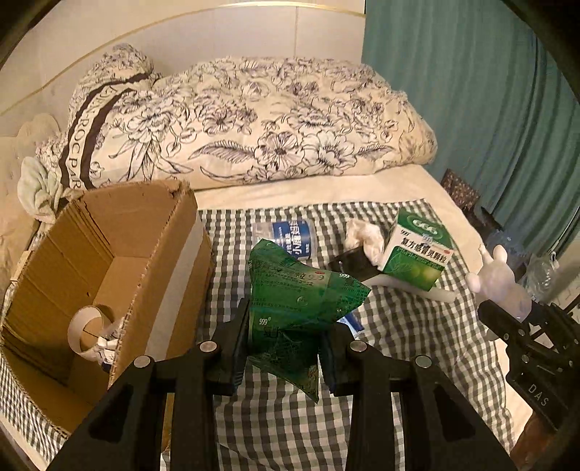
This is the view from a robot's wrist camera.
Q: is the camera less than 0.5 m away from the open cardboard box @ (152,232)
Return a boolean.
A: true
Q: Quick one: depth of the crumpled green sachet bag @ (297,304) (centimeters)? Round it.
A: 9 cm.
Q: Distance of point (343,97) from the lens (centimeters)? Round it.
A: 47 cm or so.
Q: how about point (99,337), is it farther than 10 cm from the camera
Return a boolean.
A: true
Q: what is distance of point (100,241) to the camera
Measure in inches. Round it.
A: The depth is 12 in.
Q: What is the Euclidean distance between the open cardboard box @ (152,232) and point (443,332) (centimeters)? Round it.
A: Looks like 46 cm.
